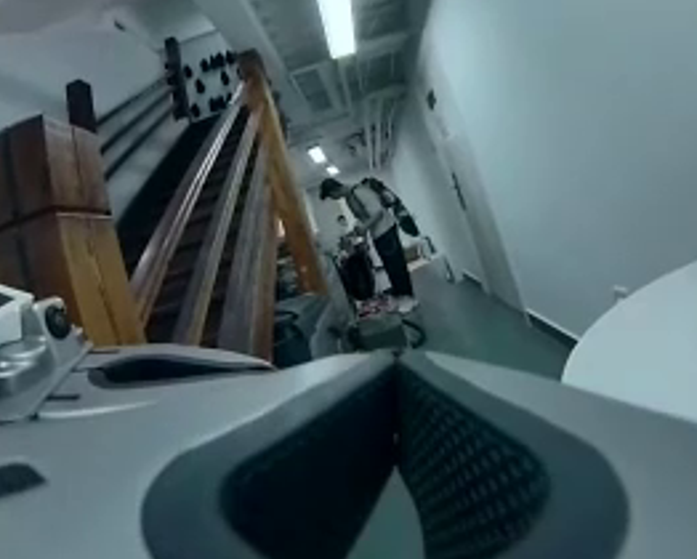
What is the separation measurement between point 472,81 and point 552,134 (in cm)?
83.7

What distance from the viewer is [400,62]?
11.233 feet

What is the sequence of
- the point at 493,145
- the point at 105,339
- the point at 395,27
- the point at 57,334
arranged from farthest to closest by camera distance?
the point at 395,27 > the point at 493,145 > the point at 105,339 > the point at 57,334

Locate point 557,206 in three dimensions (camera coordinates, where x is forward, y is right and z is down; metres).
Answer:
(1.611, 0.926, -0.289)

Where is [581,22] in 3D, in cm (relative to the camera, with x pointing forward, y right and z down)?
(89.1, 69.7, -73.4)

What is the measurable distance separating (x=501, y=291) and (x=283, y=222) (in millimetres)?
1820

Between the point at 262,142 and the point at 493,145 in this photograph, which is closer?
the point at 493,145

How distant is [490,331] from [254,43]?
2.684m

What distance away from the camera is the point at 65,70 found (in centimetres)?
268.1

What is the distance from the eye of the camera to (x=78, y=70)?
2843 millimetres

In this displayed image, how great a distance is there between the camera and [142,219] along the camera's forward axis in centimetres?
293.0

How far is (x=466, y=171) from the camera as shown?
2.846 metres

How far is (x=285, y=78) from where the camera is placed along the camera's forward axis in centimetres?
321.9

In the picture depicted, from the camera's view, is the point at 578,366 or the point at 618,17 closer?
the point at 578,366

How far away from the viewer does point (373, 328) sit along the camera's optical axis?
9.253 feet

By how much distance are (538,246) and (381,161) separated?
10.117 feet

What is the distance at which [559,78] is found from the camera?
1.150 metres

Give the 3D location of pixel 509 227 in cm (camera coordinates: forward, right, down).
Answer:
(240.4, 101.8, -29.6)

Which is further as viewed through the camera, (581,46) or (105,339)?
(581,46)

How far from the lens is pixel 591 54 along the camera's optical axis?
92.3 centimetres

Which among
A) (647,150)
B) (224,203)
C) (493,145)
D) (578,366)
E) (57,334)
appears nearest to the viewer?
(57,334)

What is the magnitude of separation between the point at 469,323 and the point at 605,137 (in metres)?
2.277

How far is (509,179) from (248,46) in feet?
6.621
